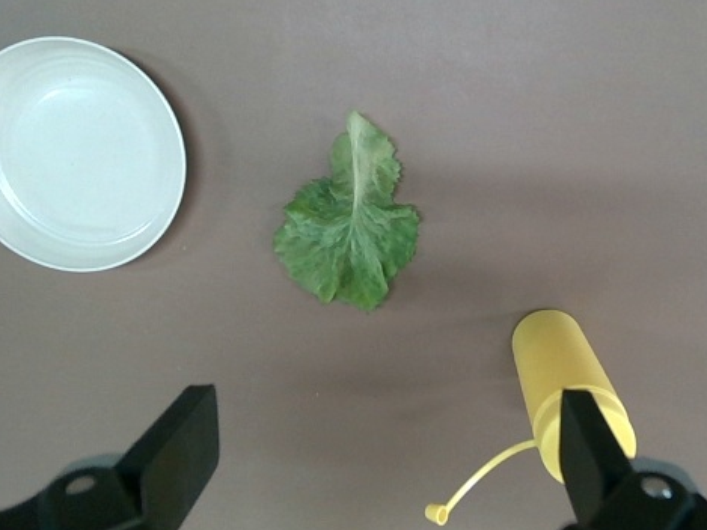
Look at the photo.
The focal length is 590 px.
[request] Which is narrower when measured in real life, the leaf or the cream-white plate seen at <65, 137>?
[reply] the leaf
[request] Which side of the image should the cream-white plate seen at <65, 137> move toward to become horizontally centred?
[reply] right
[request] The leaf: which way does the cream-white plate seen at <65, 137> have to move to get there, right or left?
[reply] right
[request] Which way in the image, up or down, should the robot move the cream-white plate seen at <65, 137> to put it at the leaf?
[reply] down
